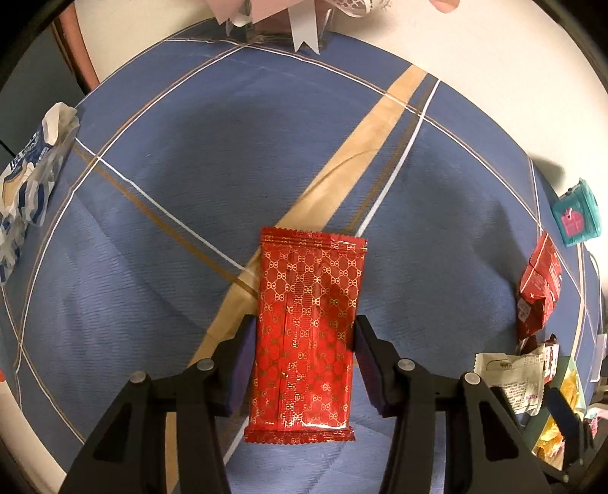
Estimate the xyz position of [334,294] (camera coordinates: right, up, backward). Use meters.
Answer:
(0.016, -0.017, -0.120)

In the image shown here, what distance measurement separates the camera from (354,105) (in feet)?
0.580

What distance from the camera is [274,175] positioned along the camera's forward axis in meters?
0.148

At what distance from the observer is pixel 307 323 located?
11.4 centimetres

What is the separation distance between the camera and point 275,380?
0.107 meters

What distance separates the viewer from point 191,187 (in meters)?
0.140

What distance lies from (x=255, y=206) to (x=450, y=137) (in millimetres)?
211

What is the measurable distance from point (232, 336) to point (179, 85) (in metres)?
0.251

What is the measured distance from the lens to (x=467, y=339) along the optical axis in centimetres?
13.3

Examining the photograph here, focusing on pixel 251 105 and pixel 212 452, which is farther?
pixel 251 105

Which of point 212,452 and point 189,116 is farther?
point 189,116

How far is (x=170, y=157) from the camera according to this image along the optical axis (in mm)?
145

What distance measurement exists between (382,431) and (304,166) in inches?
7.21

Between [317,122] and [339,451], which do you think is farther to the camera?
[317,122]

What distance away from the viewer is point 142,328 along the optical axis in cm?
11.4

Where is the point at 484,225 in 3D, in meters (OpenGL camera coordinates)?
(0.160, 0.031, -0.159)

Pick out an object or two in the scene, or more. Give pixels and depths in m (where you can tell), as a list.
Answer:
- blue checked tablecloth (171, 198): 0.137 m
- blue-and-white wrapper (30, 171)

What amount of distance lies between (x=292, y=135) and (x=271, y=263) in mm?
103
